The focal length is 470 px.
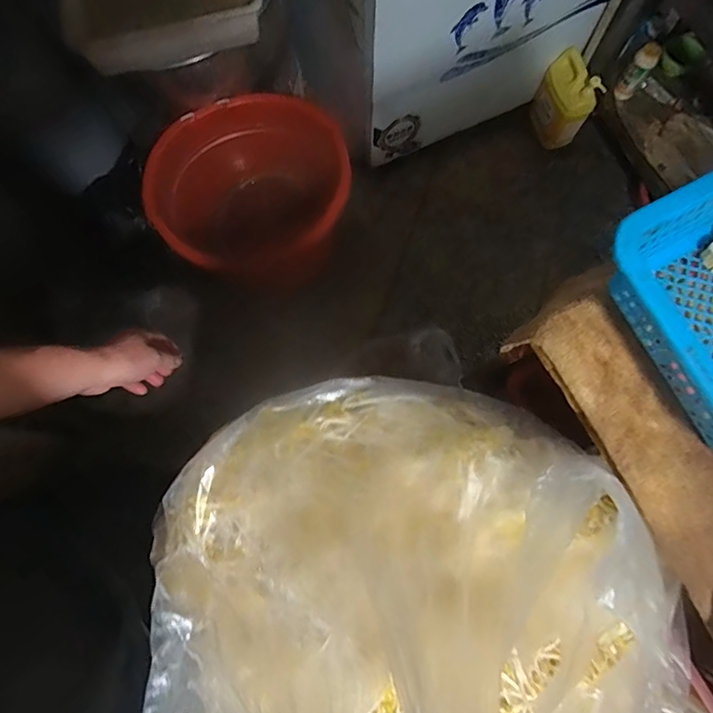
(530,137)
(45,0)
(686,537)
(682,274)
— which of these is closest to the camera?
(686,537)

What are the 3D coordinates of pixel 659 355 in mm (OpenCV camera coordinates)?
(208, -1, 321)

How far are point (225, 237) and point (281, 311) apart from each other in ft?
1.007

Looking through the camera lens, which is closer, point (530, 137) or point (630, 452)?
point (630, 452)

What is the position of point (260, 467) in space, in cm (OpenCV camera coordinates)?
(-8.8, 10.3, 43.3)

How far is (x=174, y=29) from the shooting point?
34.54 inches

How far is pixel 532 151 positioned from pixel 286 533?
1.464 metres

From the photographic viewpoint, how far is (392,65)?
1.097 metres

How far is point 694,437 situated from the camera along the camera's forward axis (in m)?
0.333

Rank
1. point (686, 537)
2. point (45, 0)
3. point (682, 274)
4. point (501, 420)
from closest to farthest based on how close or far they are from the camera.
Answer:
point (686, 537)
point (682, 274)
point (501, 420)
point (45, 0)

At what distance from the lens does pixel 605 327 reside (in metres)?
0.348

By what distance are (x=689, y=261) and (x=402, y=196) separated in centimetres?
118.5

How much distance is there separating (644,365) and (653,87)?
4.617ft

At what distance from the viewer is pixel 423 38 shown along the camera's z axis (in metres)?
1.063

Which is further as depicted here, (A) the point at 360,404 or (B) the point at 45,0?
(B) the point at 45,0

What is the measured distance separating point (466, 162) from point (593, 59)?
16.51 inches

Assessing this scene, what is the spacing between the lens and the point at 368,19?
0.966m

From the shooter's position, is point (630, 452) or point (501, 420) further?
point (501, 420)

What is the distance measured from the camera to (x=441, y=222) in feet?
4.906

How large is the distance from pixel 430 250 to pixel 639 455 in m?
1.257

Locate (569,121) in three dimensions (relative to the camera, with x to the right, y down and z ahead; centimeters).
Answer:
(62.5, -69.1, 137.0)

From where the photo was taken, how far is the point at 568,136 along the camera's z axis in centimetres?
140.8

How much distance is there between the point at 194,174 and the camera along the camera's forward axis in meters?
1.195
